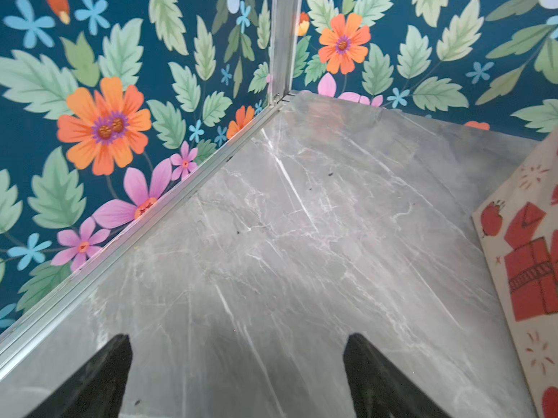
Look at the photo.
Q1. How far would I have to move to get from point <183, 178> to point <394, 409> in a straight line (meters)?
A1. My estimate is 0.358 m.

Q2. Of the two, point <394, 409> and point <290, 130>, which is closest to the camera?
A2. Point <394, 409> is closer.

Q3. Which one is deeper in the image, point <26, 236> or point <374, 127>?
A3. That's point <374, 127>.

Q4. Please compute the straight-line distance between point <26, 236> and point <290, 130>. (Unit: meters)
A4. roughly 0.345 m

